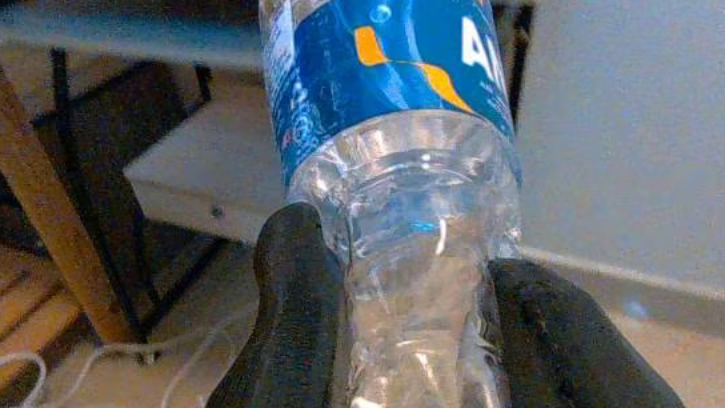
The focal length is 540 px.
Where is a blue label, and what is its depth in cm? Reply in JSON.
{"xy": [389, 47], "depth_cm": 11.0}
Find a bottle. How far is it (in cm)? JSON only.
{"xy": [385, 83], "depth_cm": 10.8}
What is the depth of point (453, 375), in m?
0.088
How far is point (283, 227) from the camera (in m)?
0.098
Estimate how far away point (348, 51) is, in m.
0.112
